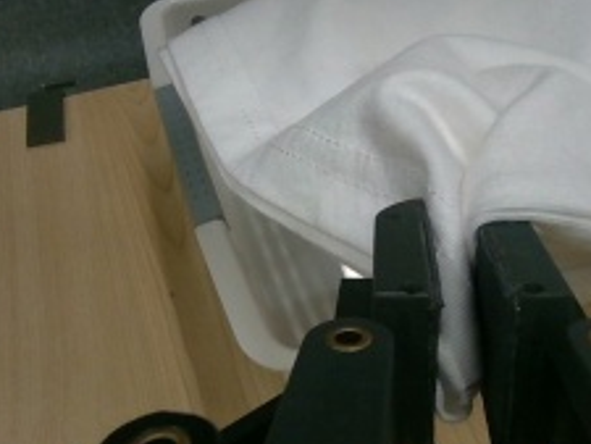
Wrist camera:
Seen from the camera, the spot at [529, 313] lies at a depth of 70 millimetres.
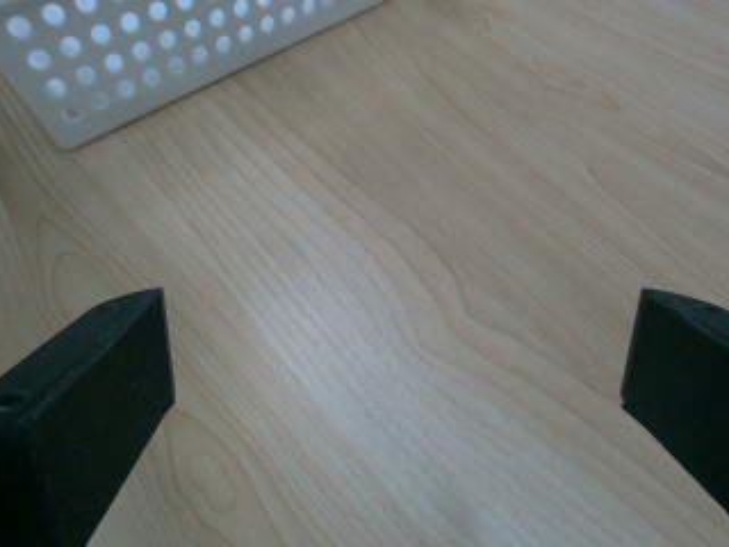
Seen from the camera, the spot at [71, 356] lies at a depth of 70 millimetres.
